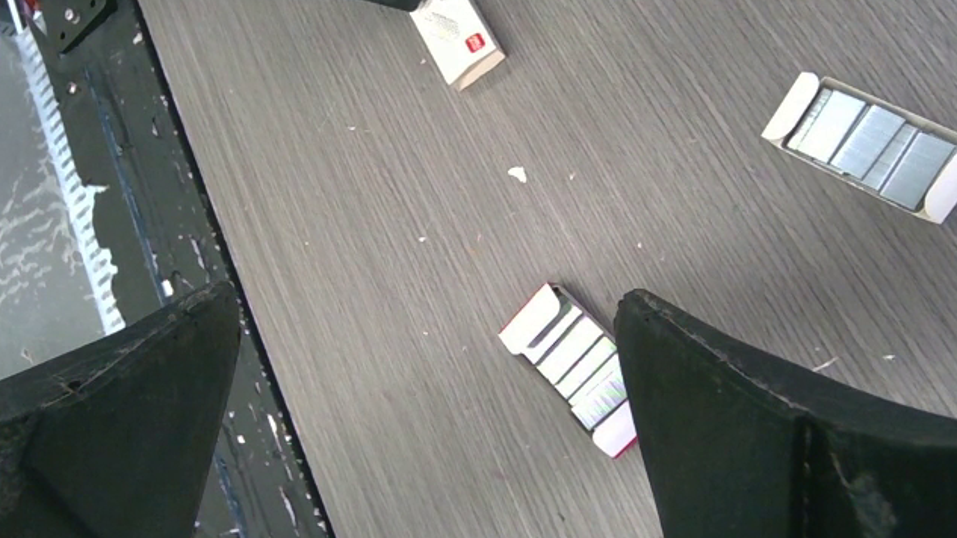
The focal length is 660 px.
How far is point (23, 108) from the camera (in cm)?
52.0
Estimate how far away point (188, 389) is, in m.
0.12
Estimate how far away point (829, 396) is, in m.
0.08
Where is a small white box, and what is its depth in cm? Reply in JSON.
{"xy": [457, 35], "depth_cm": 32.5}
